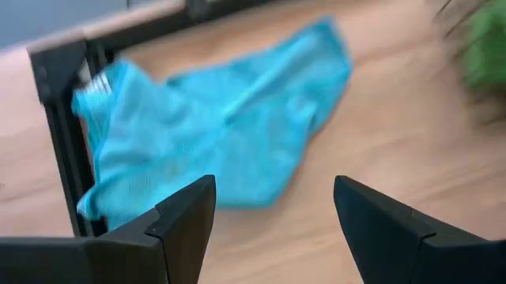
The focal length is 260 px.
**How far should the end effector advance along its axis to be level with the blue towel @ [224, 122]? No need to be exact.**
The blue towel @ [224, 122] is 16 cm ahead.

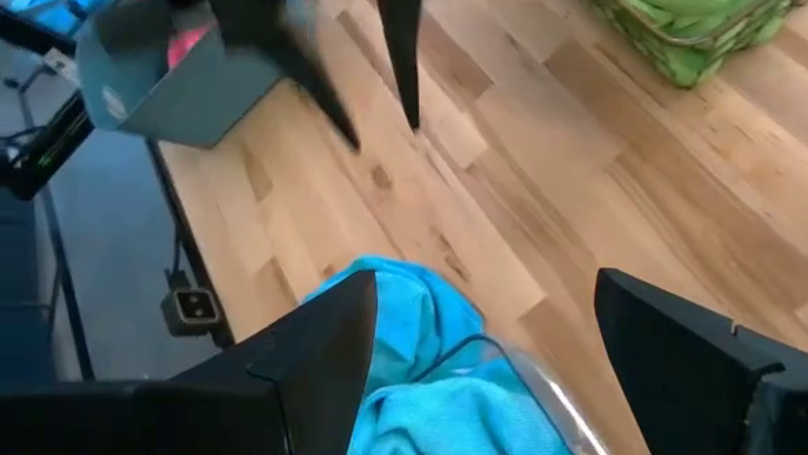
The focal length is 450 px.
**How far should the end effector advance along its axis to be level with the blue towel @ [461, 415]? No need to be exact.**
The blue towel @ [461, 415] is 11 cm ahead.

